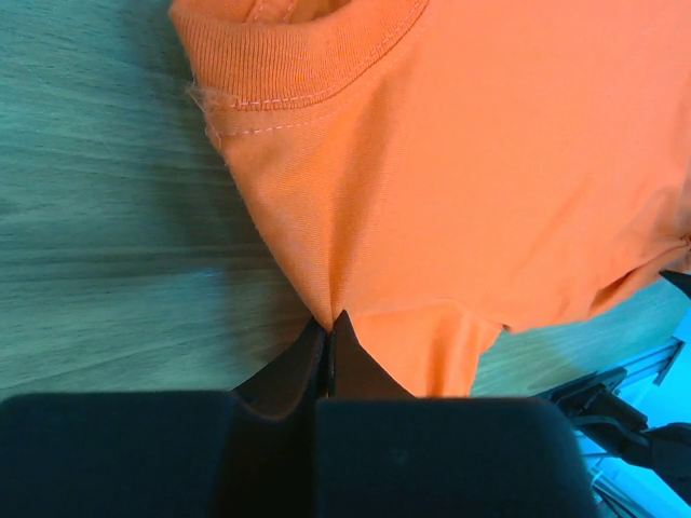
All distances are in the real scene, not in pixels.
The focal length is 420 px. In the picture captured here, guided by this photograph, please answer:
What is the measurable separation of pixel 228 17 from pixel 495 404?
0.415 ft

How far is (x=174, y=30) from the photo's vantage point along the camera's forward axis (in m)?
0.119

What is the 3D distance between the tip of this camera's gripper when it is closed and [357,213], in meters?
0.039

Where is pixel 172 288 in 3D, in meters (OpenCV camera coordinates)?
(-0.065, 0.009, 0.156)

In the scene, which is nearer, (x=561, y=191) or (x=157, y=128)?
(x=157, y=128)

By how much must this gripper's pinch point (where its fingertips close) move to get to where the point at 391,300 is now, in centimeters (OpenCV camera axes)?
(2.7, 0.2, 6.5)

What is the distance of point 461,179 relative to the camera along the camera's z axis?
207 millimetres

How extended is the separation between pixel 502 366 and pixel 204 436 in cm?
36.0

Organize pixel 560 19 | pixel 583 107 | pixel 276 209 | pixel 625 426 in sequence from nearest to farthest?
1. pixel 276 209
2. pixel 560 19
3. pixel 583 107
4. pixel 625 426

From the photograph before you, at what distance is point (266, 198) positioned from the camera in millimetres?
132

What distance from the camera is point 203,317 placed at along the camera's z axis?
0.170 metres

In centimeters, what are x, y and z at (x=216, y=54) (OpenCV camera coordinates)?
(-3.6, -5.7, 11.4)

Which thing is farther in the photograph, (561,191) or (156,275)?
(561,191)

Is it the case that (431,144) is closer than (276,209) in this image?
No

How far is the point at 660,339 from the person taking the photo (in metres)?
0.654

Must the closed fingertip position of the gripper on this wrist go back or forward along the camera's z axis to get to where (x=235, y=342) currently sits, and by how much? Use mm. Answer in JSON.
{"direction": "forward", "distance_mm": 35}

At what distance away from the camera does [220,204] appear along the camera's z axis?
0.151 meters

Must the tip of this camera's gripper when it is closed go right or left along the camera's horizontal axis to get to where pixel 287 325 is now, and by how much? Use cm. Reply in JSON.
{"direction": "left", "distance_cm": 2.3}

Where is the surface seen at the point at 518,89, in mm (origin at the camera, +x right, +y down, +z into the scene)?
(82, -85, 201)

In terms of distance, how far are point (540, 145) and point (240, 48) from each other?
178 millimetres

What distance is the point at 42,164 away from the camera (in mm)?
117

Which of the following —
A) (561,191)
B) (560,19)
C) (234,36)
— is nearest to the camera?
(234,36)

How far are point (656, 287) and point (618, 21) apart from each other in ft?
1.339

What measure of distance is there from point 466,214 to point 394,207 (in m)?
0.054

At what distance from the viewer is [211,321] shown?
0.565 feet

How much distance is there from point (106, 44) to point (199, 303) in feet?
0.300

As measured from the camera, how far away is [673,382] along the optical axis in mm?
749
